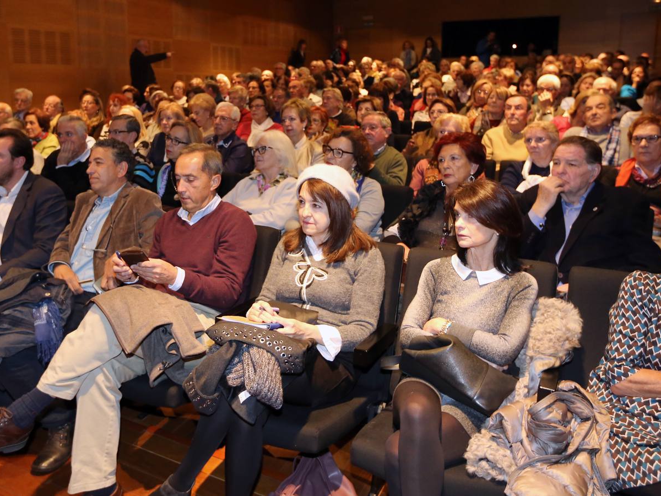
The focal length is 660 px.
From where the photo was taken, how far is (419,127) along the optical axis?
709 cm

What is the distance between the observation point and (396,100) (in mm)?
9095

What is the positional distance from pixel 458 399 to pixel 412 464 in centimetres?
28

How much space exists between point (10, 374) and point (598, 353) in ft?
7.67

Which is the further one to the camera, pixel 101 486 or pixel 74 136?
pixel 74 136

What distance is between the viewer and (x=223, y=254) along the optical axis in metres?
2.71

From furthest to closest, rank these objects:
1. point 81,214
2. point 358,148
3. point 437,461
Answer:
point 358,148 > point 81,214 > point 437,461

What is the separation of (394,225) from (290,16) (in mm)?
15145

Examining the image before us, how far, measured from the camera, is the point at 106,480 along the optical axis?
2.37 metres

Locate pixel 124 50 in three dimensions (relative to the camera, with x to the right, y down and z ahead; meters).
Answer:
(-3.65, -3.50, 11.42)

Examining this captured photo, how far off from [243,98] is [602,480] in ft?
21.7

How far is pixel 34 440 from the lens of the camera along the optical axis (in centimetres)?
290

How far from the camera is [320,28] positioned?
781 inches

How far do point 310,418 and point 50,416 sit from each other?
52.1 inches

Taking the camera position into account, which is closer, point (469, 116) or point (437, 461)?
point (437, 461)

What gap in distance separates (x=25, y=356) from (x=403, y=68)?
9.60 m

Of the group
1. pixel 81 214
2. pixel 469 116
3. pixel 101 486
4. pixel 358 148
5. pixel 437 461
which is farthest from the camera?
pixel 469 116

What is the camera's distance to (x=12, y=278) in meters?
2.86

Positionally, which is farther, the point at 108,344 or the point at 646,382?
the point at 108,344

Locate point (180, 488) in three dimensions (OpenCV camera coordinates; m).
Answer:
(-0.53, 0.85, 2.30)

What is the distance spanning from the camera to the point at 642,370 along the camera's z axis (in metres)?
2.00

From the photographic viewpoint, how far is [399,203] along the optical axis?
12.7ft

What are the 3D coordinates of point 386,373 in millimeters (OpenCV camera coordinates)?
(212, 480, 2535)
